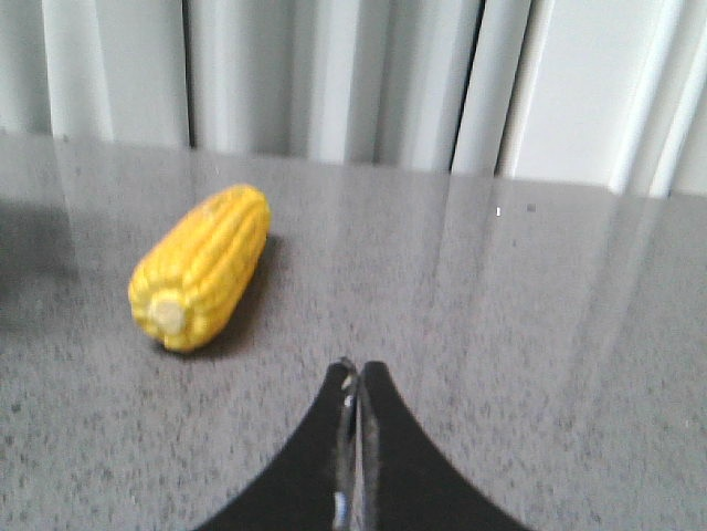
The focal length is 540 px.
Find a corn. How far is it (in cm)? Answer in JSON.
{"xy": [188, 287], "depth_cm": 25.0}
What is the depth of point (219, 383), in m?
0.255
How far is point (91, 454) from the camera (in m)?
0.210
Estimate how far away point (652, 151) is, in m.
0.619
